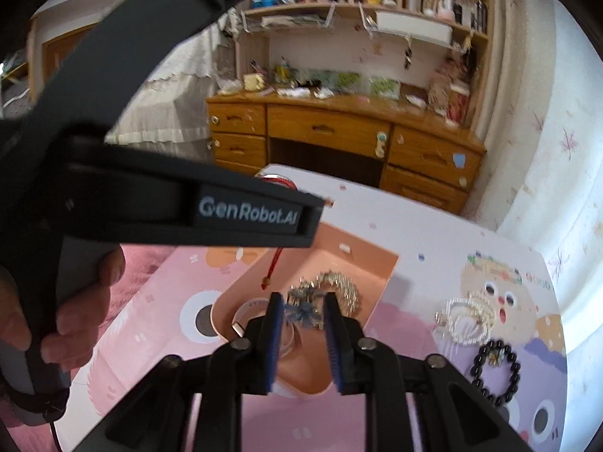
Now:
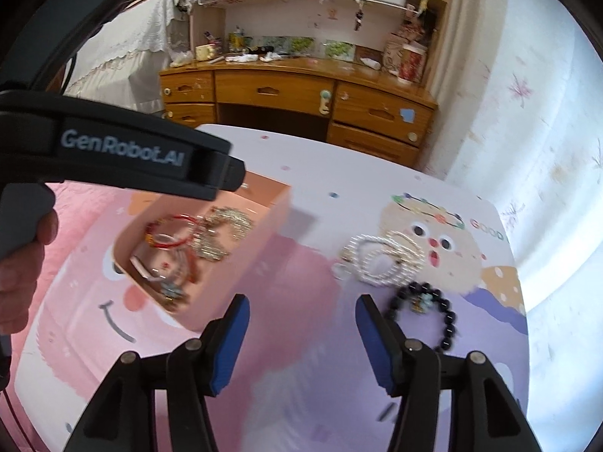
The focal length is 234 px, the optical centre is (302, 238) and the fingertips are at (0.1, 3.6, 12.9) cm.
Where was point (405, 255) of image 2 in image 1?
[483, 315]
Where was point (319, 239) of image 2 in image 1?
[416, 304]
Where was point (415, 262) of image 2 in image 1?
[490, 321]
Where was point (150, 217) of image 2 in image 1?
[253, 277]
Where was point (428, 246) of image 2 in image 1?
[498, 304]
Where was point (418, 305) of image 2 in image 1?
[495, 359]
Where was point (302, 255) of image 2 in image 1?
[405, 322]
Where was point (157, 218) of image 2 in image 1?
[260, 279]
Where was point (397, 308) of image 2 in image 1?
[481, 364]
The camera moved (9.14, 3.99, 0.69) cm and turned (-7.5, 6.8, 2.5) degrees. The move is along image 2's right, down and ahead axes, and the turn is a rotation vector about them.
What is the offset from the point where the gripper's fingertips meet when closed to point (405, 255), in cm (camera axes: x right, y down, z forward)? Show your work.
Same point in image 1: (483, 315)
Lens distortion: too large to triangulate
Estimated depth ≈ 26.1 cm
Right of the camera ≈ 12.3 cm
Down from the camera ≈ 2.0 cm
From the fingertips = (right, down, depth) - fingertips = (12.3, 2.0, 26.1) - (0.1, 3.6, 12.9) = (12.2, -1.6, 13.2) cm
Between the fingers? no
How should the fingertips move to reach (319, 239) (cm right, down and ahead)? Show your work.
Same point in image 1: (416, 304)
Lens distortion: too large to triangulate
Estimated depth ≈ 26.7 cm
Right of the camera = (x - centre x) * depth / focal length = (319 - 302) * 26.7 / 234 = 1.9 cm
Down from the camera = (y - centre y) * depth / focal length = (239 - 238) * 26.7 / 234 = 0.1 cm
From the fingertips = (right, down, depth) - fingertips = (1.9, 0.1, 26.7) - (0.1, 3.6, 12.9) = (1.8, -3.5, 13.8) cm
Between the fingers? no
